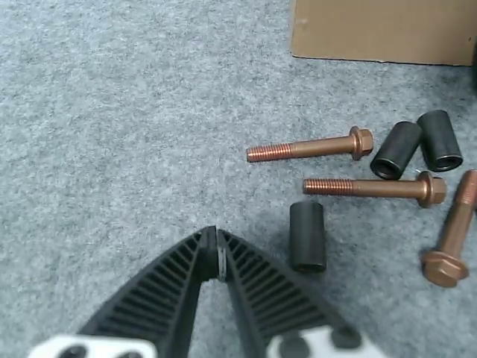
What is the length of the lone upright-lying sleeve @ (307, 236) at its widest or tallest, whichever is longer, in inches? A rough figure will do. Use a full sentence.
Physically, the lone upright-lying sleeve @ (307, 236) is about 1 inch in length.

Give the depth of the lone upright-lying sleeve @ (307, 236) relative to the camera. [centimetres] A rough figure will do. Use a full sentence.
The range from the camera to the lone upright-lying sleeve @ (307, 236) is 14 centimetres.

